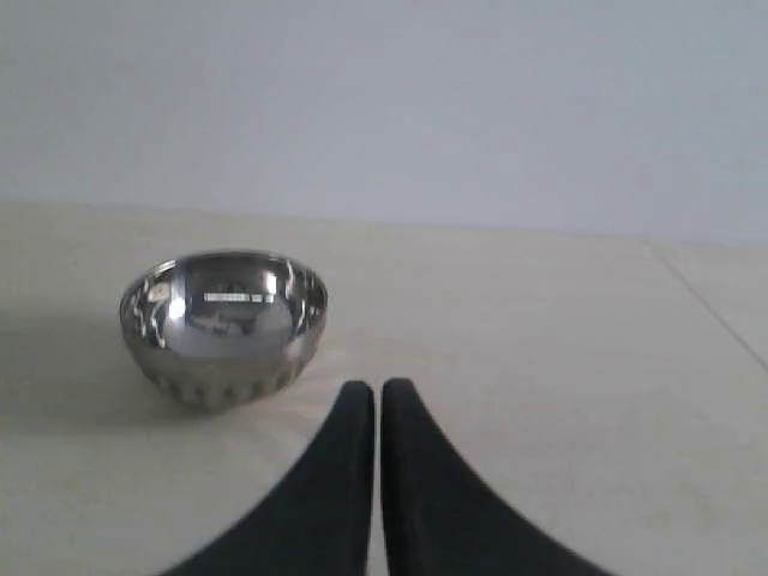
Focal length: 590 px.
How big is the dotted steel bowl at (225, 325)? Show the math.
Real span ≈ 12.3 cm
Edge pixels: (121, 331), (322, 331)
Span in pixels = 322 - 121 = 201 px
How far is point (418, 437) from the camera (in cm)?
9.2
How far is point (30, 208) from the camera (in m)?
0.653
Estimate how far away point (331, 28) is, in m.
0.580
